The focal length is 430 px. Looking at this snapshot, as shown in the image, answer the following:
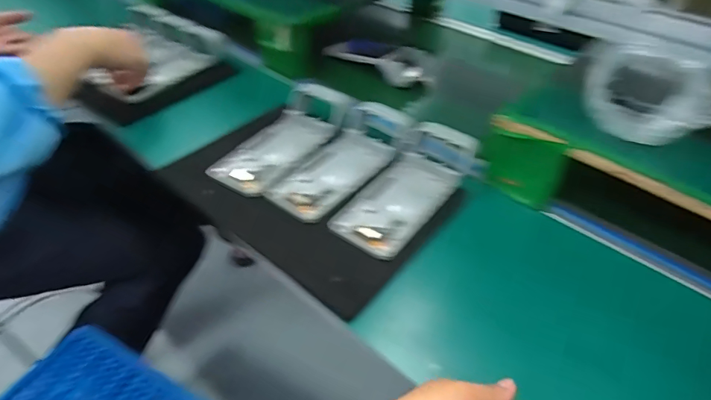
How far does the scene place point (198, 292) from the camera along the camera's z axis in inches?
46.14

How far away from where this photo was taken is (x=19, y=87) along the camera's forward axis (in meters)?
0.470

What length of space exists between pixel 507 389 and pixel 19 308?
138.4cm

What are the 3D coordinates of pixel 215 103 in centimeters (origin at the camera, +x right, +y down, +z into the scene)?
(-26.6, -18.3, 80.6)

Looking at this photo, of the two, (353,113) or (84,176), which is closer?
(353,113)

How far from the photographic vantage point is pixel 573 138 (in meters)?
0.546

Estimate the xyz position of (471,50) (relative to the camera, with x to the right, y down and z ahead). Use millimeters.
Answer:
(285, -367, 1045)

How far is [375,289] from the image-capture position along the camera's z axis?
0.441 m

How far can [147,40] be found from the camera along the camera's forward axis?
2.708 feet

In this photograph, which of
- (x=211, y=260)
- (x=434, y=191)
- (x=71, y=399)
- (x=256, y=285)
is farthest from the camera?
(x=256, y=285)

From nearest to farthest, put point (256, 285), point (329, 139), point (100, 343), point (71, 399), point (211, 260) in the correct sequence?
point (329, 139) → point (71, 399) → point (100, 343) → point (211, 260) → point (256, 285)

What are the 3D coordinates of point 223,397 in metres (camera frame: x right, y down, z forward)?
(-0.337, 0.505, 1.089)

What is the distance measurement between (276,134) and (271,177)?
0.381 feet

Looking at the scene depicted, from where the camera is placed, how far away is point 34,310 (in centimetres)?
123.8

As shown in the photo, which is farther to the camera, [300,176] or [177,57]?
[177,57]

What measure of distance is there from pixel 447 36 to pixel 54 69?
0.831 metres

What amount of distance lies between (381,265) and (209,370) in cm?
85.8

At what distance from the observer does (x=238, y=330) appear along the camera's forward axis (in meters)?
1.291

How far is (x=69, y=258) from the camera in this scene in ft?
2.665

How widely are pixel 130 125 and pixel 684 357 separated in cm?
96.6

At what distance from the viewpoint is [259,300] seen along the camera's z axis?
1320 mm

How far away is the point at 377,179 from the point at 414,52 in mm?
371

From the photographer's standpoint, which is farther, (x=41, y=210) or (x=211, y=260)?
(x=211, y=260)
